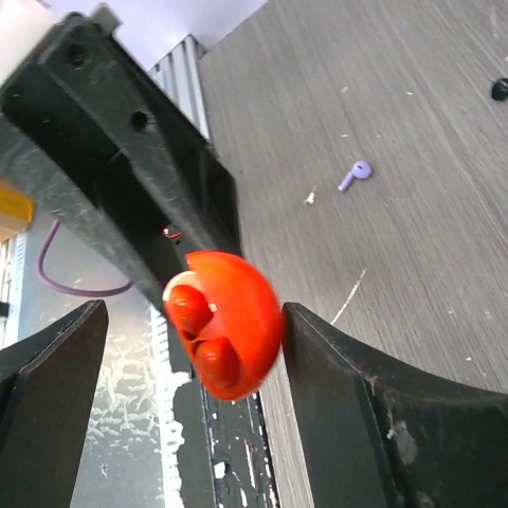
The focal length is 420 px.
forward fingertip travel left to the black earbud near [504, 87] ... 220 millimeters.
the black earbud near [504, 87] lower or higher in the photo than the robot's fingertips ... Higher.
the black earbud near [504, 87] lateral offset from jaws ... 236 millimeters right.
